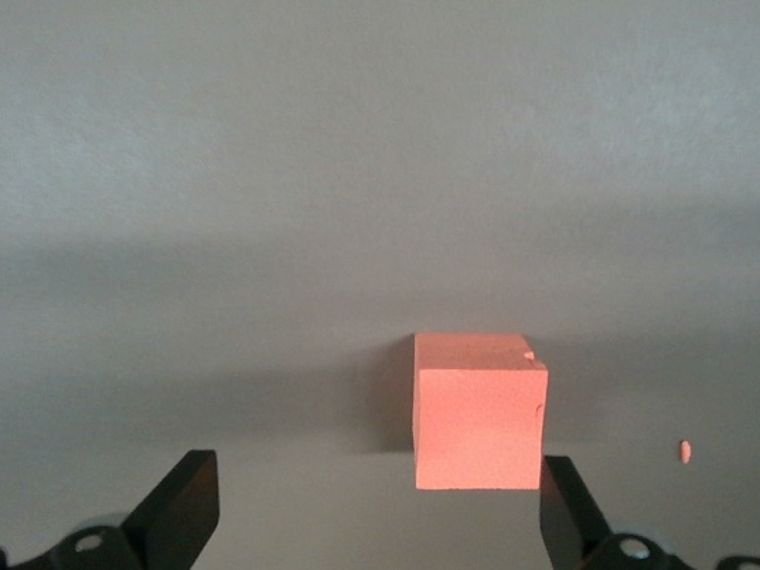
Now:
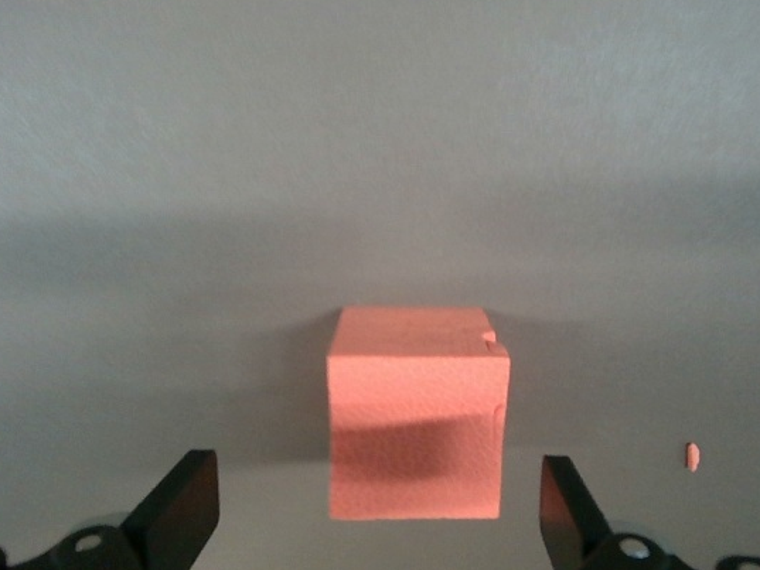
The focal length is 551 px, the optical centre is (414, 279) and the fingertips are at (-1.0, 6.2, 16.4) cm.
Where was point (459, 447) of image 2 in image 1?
[511, 438]
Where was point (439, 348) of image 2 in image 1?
[496, 364]
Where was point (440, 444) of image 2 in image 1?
[497, 436]
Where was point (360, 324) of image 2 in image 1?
[431, 346]
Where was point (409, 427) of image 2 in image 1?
[475, 424]
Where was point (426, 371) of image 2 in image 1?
[488, 380]
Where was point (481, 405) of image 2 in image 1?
[527, 407]
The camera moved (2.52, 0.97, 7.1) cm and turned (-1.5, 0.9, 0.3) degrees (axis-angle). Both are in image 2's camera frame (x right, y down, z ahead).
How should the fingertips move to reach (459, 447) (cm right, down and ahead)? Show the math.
In image 1: (511, 438)
Lens distortion: small
With the camera's turn undone = (511, 438) rotated by (1.5, -0.9, -0.3) degrees = (502, 422)
Shift in x = 502 - 459 = 43 px
Pixels from centre = 502 - 414 = 88 px
Depth = (focal length * move right - pixels from centre * move ahead) / shift = (551 * 2.52 - 88 * 7.1) / 43 = (1388.52 - 624.8) / 43 = 763.72 / 43 = 17.8 cm
Right of the camera = (x - centre x) * depth / focal length = (459 - 414) * 17.8 / 551 = 1.5 cm
Down from the camera = (y - centre y) * depth / focal length = (447 - 279) * 17.8 / 551 = 5.4 cm
From the fingertips = (right, down, depth) - fingertips = (1.5, 5.4, 17.8) - (-1.0, 6.2, 16.4) = (2.5, -0.8, 1.4) cm
Between the fingers? maybe
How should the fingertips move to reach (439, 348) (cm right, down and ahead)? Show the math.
In image 1: (496, 364)
Lens distortion: small
With the camera's turn undone = (496, 364) rotated by (1.5, -0.9, -0.3) degrees = (487, 349)
Shift in x = 487 - 439 = 48 px
Pixels from centre = 487 - 414 = 73 px
Depth = (focal length * move right - pixels from centre * move ahead) / shift = (551 * 2.52 - 73 * 7.1) / 48 = (1388.52 - 518.3) / 48 = 870.22 / 48 = 18.1 cm
Right of the camera = (x - centre x) * depth / focal length = (439 - 414) * 18.1 / 551 = 0.8 cm
Down from the camera = (y - centre y) * depth / focal length = (348 - 279) * 18.1 / 551 = 2.3 cm
From the fingertips = (right, down, depth) - fingertips = (0.8, 2.3, 18.1) - (-1.0, 6.2, 16.4) = (1.8, -3.9, 1.7) cm
Between the fingers? no
